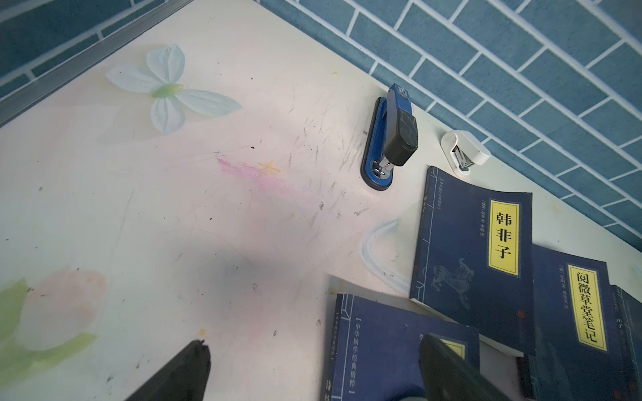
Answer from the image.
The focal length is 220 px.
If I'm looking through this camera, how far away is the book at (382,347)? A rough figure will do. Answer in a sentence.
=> The book at (382,347) sits 177 mm from the camera.
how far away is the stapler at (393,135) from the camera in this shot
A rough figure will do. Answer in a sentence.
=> In camera coordinates, the stapler at (393,135) has a depth of 235 mm.
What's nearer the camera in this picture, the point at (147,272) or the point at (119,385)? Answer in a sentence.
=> From the camera's viewpoint, the closer of the point at (147,272) and the point at (119,385) is the point at (119,385).
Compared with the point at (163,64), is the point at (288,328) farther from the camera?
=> No
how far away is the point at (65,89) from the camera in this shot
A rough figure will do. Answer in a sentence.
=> From the viewpoint of this photo, the point at (65,89) is 196 mm away.
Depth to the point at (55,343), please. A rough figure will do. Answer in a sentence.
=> From the viewpoint of this photo, the point at (55,343) is 133 mm away.
